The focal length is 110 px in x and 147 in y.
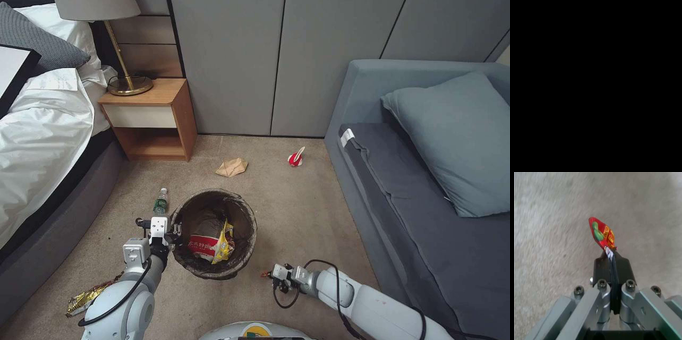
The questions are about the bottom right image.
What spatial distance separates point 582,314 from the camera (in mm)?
69

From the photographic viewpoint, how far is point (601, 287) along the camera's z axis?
0.094m

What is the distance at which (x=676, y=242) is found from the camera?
0.686 ft

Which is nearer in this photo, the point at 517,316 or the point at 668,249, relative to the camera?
the point at 517,316

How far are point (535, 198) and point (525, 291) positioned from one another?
0.123 m

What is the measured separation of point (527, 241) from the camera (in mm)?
192

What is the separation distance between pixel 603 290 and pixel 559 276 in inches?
4.61

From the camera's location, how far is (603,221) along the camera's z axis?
8.51 inches

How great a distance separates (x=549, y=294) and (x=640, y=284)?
0.151 m

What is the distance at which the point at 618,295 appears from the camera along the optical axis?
102 millimetres

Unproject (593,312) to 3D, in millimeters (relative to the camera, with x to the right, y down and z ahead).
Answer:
(-3, 29, 77)

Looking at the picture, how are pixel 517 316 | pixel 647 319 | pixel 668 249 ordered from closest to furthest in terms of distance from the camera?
pixel 647 319
pixel 517 316
pixel 668 249

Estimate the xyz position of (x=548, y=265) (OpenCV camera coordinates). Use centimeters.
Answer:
(-8.3, 1.2, 18.9)

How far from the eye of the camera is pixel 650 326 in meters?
0.074

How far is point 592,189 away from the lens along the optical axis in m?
0.219

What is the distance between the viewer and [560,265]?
192mm

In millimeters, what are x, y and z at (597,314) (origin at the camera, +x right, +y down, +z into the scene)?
(0, 32, 84)

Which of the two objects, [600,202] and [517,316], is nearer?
[517,316]

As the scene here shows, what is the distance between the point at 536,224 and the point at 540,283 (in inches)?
3.09

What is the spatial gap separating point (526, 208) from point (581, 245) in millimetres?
110

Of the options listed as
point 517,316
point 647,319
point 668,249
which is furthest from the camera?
point 668,249

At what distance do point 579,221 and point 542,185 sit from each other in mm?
87
